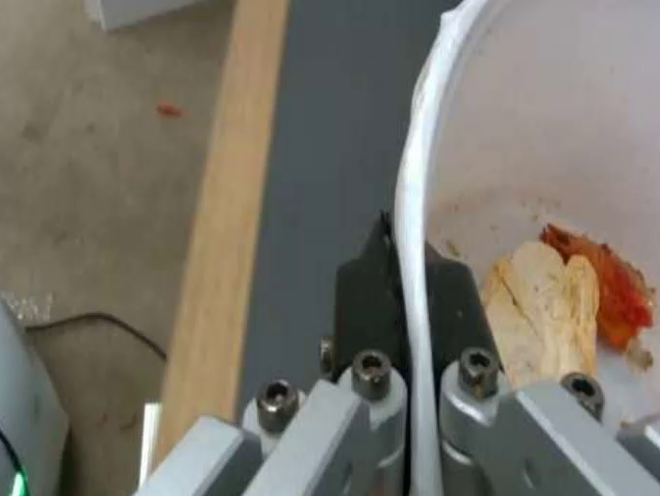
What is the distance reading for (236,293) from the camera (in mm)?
254

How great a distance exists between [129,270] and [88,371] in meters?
0.179

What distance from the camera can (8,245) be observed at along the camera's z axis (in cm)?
100.7

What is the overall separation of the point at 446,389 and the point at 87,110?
1.288 meters

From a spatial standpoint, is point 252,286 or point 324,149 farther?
point 324,149

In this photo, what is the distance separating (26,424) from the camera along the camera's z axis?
70.1 centimetres

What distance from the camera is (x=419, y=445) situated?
0.091m

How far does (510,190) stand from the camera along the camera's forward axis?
213 millimetres

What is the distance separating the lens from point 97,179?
1104 millimetres

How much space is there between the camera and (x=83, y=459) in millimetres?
860

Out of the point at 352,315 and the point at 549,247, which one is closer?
the point at 352,315

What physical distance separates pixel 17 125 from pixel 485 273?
124.8 cm

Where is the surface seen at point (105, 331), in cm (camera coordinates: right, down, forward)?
(-45.2, 12.7, 96.0)

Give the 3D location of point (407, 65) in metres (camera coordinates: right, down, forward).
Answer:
(0.060, -0.105, 0.355)

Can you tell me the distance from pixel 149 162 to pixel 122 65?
262 millimetres

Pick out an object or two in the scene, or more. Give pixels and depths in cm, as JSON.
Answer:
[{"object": "bowl", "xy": [659, 126], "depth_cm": 19.5}]

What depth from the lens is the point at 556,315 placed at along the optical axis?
0.191 metres
